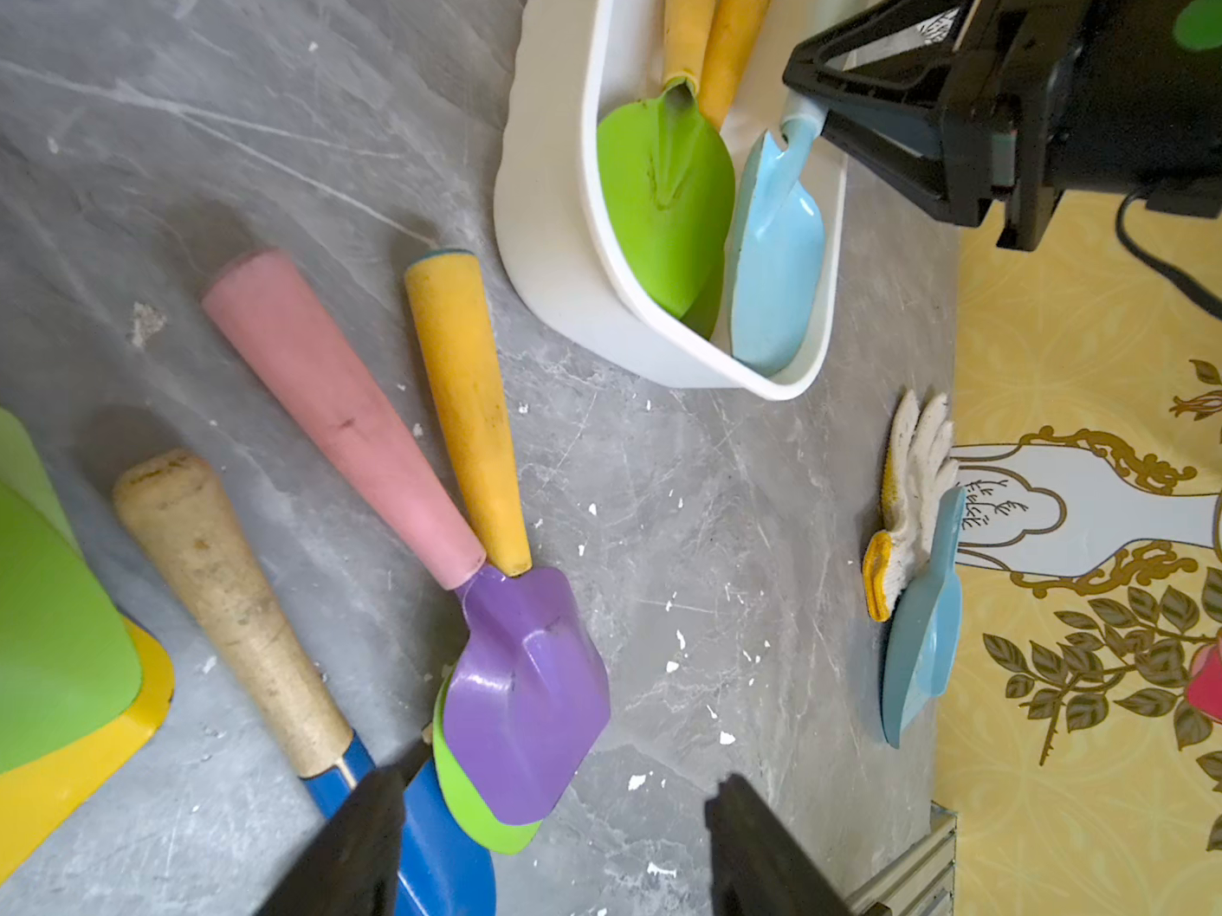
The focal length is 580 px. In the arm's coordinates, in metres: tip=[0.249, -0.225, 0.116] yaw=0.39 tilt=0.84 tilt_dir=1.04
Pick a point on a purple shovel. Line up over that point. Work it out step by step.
Purple shovel: at (533, 694)
Going straight down, the gripper lands at: (324, 669)
Offset right in the picture: about 0.065 m
Offset up in the picture: about -0.018 m
Picture right, in the arm's axes = (cos(yaw), sin(yaw)) = (cos(0.39), sin(0.39)) = (0.925, 0.380)
Picture up, in the arm's axes = (-sin(yaw), cos(yaw)) = (-0.380, 0.925)
Move = offset right * picture right + offset up * picture up = 0.065 * (0.925, 0.380) + (-0.018) * (-0.380, 0.925) = (0.067, 0.008) m
Goal = tip + move = (0.249, -0.225) + (0.067, 0.008) = (0.316, -0.217) m
Distance to move = sqrt(0.067^2 + 0.008^2) = 0.067 m
Lined up before moving (within 0.02 m)? 0.067 >= 0.02, so no
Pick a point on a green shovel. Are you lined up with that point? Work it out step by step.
Green shovel: at (662, 201)
Going straight down, the gripper lands at: (324, 669)
Offset right in the picture: about 0.139 m
Offset up in the picture: about 0.159 m
Picture right, in the arm's axes = (cos(yaw), sin(yaw)) = (cos(0.39), sin(0.39)) = (0.925, 0.380)
Picture up, in the arm's axes = (-sin(yaw), cos(yaw)) = (-0.380, 0.925)
Move = offset right * picture right + offset up * picture up = 0.139 * (0.925, 0.380) + 0.159 * (-0.380, 0.925) = (0.068, 0.200) m
Goal = tip + move = (0.249, -0.225) + (0.068, 0.200) = (0.317, -0.025) m
Distance to move = sqrt(0.068^2 + 0.200^2) = 0.211 m
Lined up (within 0.02 m)? 0.211 >= 0.02, so no
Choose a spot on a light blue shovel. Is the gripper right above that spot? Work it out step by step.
Light blue shovel: at (775, 244)
Going straight down, the gripper lands at: (324, 669)
Offset right in the picture: about 0.183 m
Offset up in the picture: about 0.145 m
Picture right, in the arm's axes = (cos(yaw), sin(yaw)) = (cos(0.39), sin(0.39)) = (0.925, 0.380)
Picture up, in the arm's axes = (-sin(yaw), cos(yaw)) = (-0.380, 0.925)
Move = offset right * picture right + offset up * picture up = 0.183 * (0.925, 0.380) + 0.145 * (-0.380, 0.925) = (0.114, 0.204) m
Goal = tip + move = (0.249, -0.225) + (0.114, 0.204) = (0.363, -0.021) m
Distance to move = sqrt(0.114^2 + 0.204^2) = 0.234 m
Lined up (within 0.02 m)? 0.234 >= 0.02, so no
